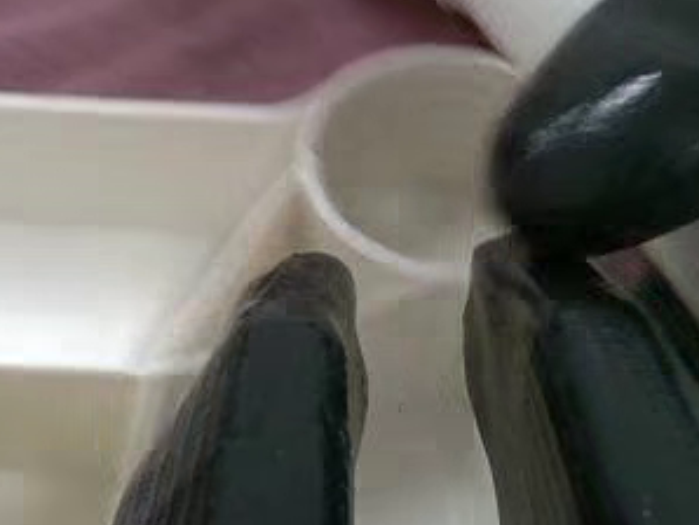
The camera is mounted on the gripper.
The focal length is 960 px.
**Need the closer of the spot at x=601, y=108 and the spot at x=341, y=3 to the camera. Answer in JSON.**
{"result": "spot at x=601, y=108"}

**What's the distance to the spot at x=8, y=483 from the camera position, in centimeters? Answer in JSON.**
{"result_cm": 15.0}

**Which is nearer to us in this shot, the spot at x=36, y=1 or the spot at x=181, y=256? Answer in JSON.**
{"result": "spot at x=181, y=256"}

